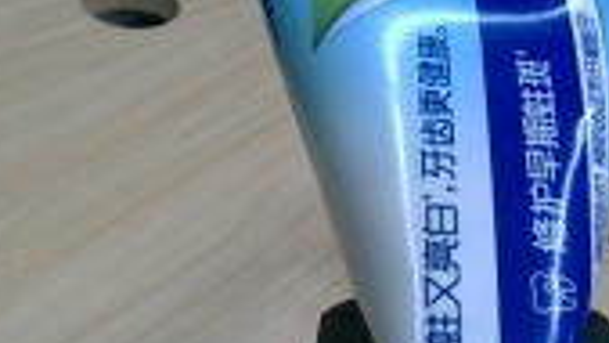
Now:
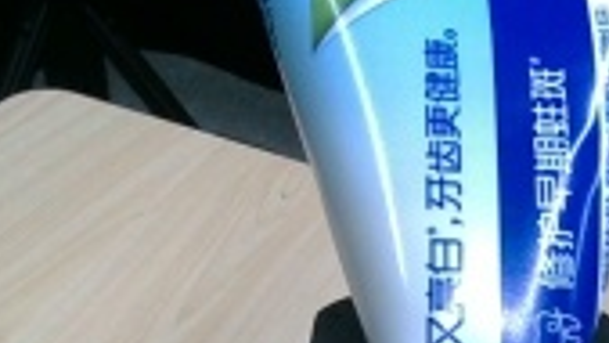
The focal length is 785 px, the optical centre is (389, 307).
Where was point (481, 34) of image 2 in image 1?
moved
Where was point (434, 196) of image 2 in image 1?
moved
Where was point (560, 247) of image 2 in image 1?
moved
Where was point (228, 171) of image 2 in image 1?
out of view
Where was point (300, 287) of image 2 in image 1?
hidden
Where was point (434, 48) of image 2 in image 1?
moved
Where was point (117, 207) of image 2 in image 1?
out of view
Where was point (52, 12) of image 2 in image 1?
out of view
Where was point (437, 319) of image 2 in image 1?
moved
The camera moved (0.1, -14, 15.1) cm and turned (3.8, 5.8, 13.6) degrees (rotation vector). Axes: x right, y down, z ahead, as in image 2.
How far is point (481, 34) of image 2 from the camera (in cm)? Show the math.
Match in image 1: it moved, so can't triangulate
Depth ≈ 8.1 cm
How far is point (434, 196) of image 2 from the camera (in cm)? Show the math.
Match in image 1: it moved, so can't triangulate
Depth ≈ 8.1 cm
